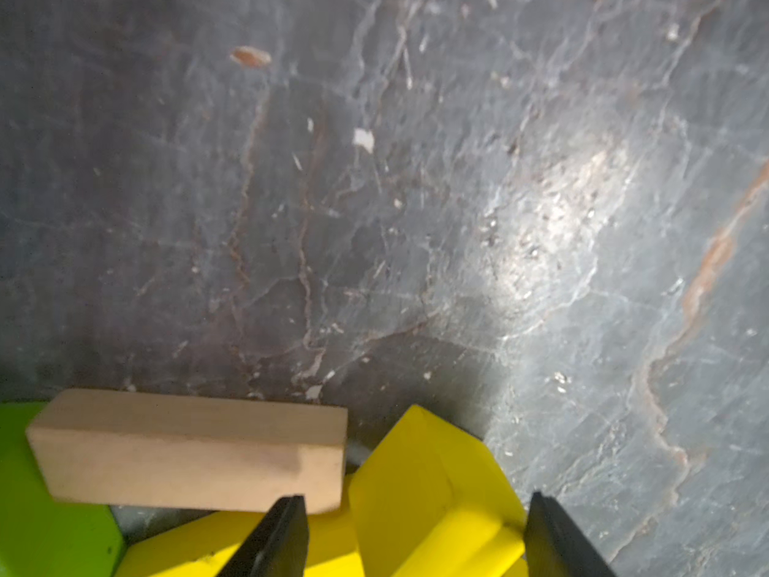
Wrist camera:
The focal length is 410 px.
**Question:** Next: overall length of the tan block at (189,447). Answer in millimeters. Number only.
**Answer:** 73

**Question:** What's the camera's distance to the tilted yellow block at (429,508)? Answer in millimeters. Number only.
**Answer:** 89

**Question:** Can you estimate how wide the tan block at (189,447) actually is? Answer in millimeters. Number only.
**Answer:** 27

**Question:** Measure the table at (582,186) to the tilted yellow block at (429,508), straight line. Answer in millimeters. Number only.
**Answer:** 73

